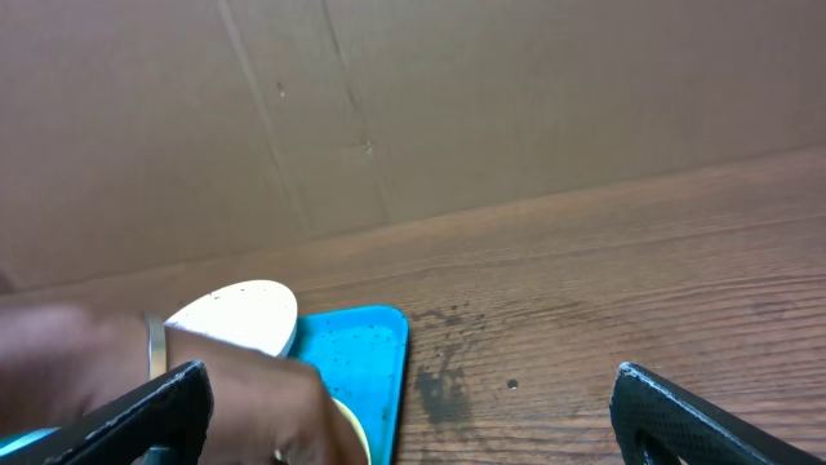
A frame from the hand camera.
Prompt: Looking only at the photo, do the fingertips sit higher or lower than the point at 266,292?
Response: In the photo, the fingertips appear lower than the point at 266,292.

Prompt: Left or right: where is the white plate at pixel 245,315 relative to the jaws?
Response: Left, judging by the image.

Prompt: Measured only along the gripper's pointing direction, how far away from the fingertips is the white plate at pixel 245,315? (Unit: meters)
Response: Looks like 0.316 meters.

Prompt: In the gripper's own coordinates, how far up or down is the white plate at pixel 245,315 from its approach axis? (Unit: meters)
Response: Go 0.212 meters down.

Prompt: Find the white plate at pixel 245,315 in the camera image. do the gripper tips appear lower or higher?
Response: In the camera image, the gripper tips appear lower than the white plate at pixel 245,315.

